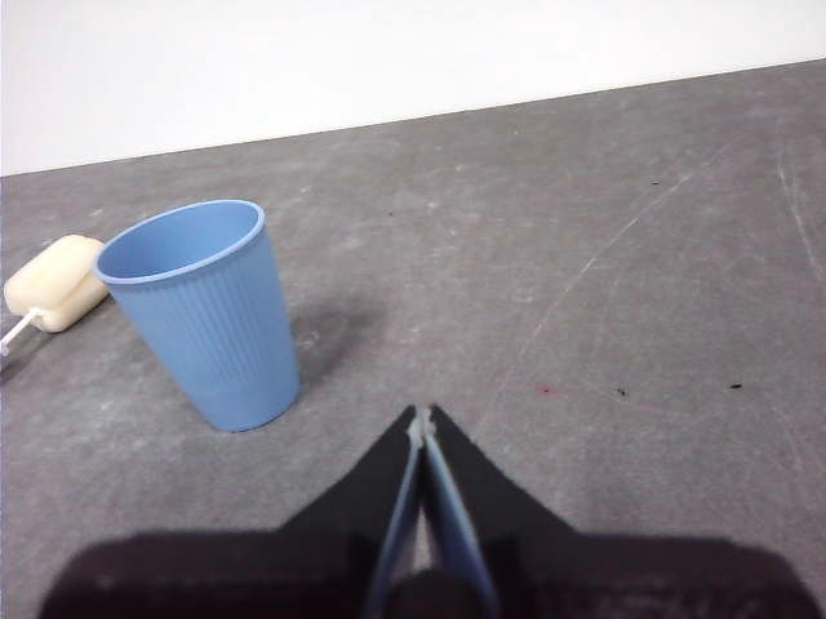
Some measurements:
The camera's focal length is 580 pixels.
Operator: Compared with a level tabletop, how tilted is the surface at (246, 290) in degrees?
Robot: 83
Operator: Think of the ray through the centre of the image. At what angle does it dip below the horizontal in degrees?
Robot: 34
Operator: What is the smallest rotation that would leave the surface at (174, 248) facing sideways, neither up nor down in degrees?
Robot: 11
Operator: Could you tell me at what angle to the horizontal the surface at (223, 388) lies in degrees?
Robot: 83
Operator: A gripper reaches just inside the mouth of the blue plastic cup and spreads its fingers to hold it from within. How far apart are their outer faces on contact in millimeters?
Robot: 73
